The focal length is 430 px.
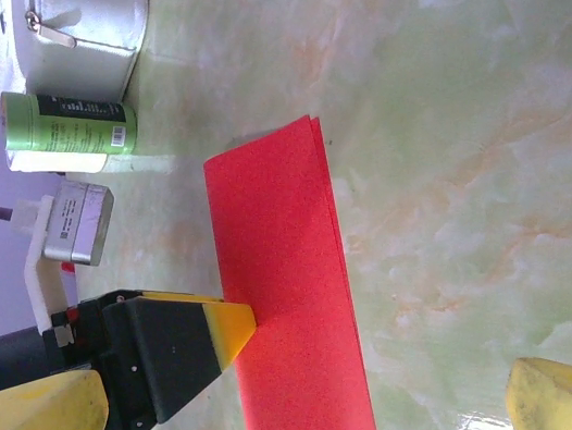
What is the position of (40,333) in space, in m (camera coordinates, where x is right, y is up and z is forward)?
(-0.120, -0.058, 0.208)

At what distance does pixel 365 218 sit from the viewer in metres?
0.193

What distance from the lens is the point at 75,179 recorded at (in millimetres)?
633

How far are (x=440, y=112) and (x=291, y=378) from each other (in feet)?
0.542

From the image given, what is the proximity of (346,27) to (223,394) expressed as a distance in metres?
0.256

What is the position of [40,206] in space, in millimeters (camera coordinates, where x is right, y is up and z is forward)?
(-124, 4, 216)

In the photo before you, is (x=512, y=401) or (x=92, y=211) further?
(x=92, y=211)

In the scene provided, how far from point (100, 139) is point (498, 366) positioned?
1.228 ft

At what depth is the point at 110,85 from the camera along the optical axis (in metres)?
0.415

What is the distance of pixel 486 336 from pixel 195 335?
0.131 meters

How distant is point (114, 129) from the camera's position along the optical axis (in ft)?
1.322

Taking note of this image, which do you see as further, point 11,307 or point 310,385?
point 11,307

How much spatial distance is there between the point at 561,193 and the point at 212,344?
0.535 feet

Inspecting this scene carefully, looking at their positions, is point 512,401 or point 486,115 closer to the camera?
point 512,401

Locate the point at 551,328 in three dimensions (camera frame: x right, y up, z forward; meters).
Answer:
(0.086, -0.037, 0.133)

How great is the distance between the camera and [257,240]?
26.3cm

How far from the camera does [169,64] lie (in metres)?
0.352

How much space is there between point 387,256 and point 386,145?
4.8 cm

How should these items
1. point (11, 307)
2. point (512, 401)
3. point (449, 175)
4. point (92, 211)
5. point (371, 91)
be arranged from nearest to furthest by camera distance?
point (512, 401) → point (449, 175) → point (371, 91) → point (92, 211) → point (11, 307)

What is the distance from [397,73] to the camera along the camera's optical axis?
0.175 meters

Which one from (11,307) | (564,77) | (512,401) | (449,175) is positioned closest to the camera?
(512,401)

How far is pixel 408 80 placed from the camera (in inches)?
6.74

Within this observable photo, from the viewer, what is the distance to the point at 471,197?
6.00 inches
